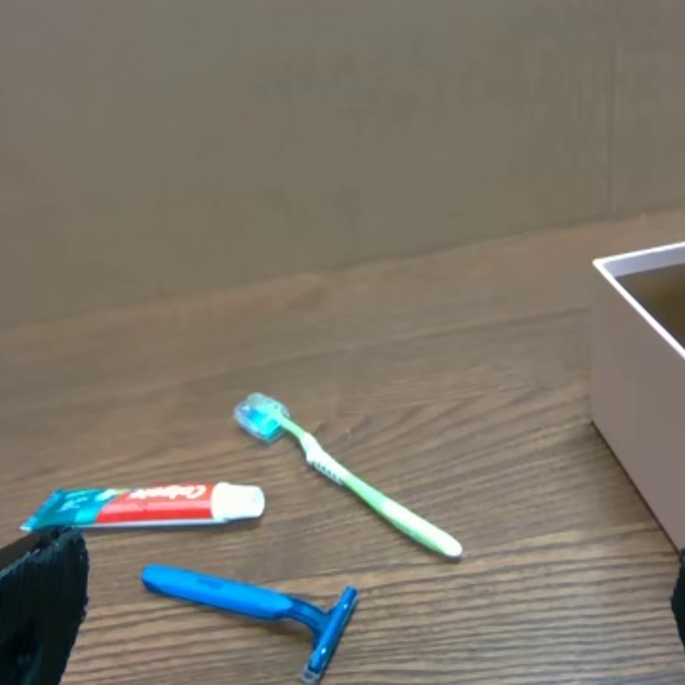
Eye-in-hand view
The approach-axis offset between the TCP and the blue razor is 5 inches.
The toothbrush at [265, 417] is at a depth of 16 inches.
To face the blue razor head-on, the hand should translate 2 inches left and 6 inches down.
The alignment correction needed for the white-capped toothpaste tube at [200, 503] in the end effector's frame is 4 inches left and 6 inches down.
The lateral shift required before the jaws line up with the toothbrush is 3 inches left.
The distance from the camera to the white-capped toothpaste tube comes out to 13 inches.
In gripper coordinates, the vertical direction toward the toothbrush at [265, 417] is down.
